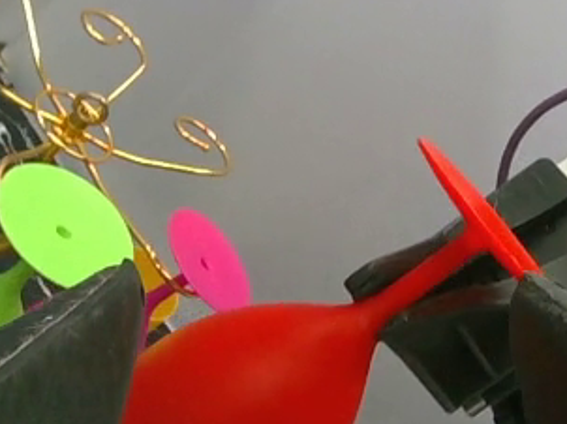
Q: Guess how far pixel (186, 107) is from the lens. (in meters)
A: 0.951 m or so.
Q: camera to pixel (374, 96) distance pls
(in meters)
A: Estimated at 0.832 m.
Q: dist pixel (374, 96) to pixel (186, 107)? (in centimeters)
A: Around 25.6 cm, point to point.
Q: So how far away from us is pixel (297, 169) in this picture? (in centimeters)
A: 88.7 cm or so.
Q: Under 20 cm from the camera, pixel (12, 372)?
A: yes
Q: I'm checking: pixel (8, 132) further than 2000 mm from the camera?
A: no
